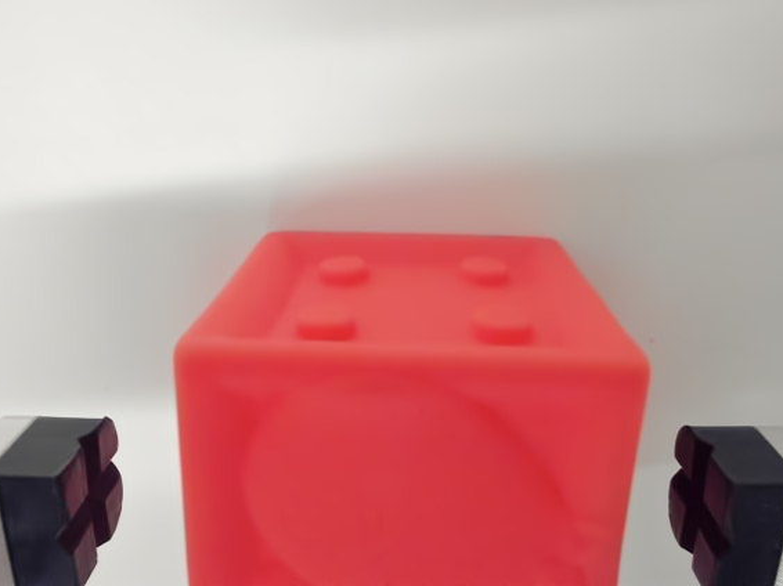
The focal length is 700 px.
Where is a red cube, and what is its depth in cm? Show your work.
Location: (410, 409)
Endpoints: (179, 409), (642, 409)
Span in the image = 642 - 179 = 463 px
True span ≈ 5.3 cm
Distance from the camera = focal length * true span / span in the image = 700 * 5.3 / 463 = 8.0 cm
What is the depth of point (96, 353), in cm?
13.6
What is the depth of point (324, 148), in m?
0.123
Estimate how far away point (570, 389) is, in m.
0.080
